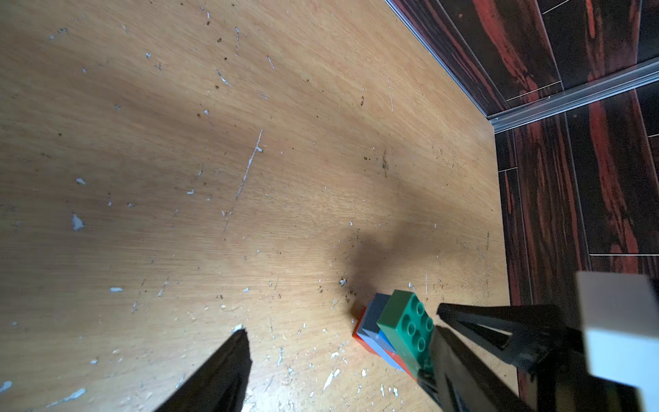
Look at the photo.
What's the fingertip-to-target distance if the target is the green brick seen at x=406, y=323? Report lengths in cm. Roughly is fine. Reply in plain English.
Looks like 9 cm.
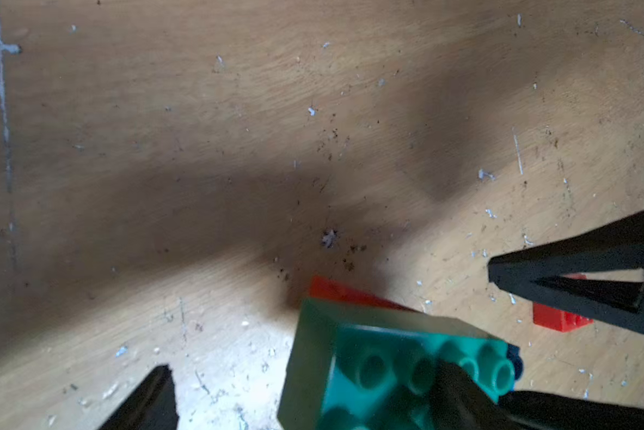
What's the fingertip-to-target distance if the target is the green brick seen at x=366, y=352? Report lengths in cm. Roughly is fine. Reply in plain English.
Looks like 2 cm.
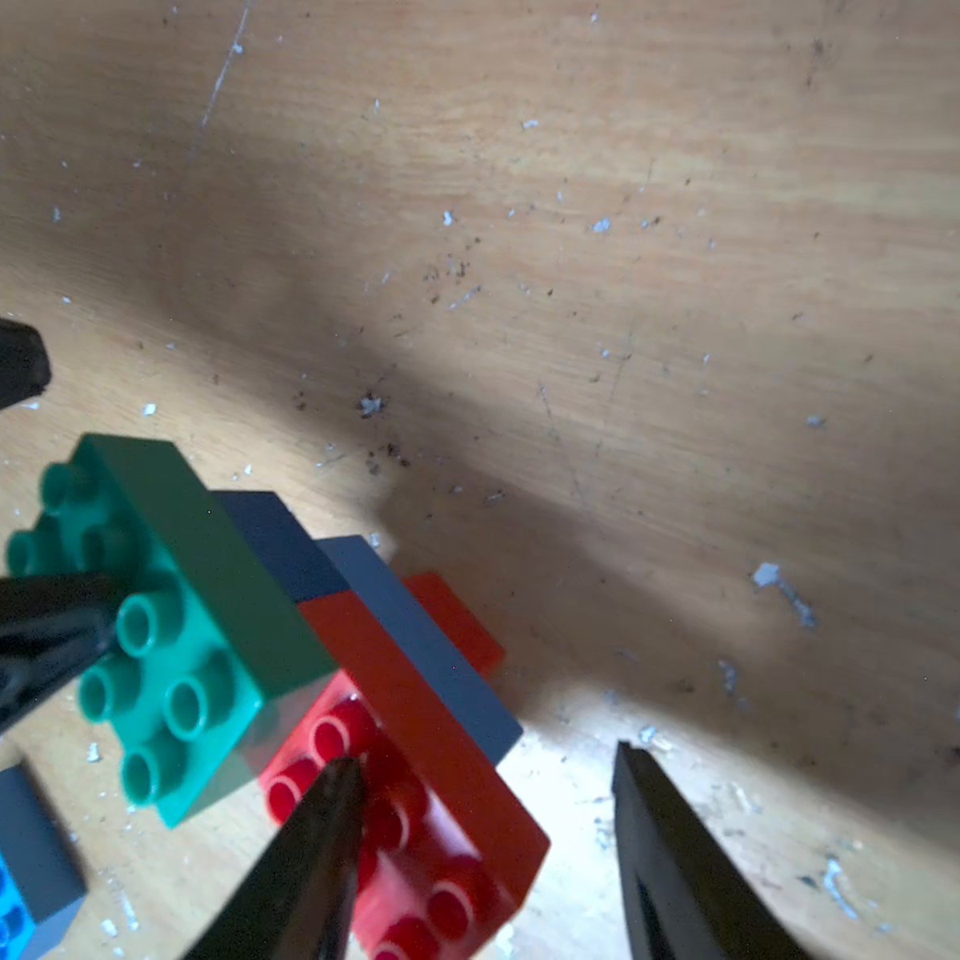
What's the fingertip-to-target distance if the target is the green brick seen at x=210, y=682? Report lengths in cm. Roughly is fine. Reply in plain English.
Looks like 5 cm.
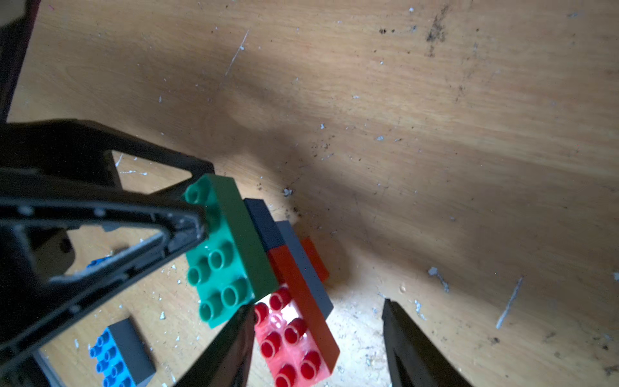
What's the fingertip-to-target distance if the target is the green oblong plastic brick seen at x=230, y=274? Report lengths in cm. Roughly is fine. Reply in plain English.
Looks like 4 cm.
